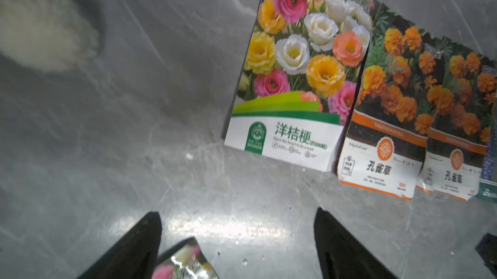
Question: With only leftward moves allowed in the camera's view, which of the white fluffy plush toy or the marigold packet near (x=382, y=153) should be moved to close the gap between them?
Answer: The marigold packet

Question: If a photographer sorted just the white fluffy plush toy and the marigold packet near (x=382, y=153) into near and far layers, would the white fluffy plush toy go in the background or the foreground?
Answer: The foreground

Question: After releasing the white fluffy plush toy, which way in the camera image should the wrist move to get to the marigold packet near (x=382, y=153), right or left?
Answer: Right

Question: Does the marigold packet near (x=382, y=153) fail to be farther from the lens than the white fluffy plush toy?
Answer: No

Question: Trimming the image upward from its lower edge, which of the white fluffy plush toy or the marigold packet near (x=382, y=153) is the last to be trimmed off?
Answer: The white fluffy plush toy

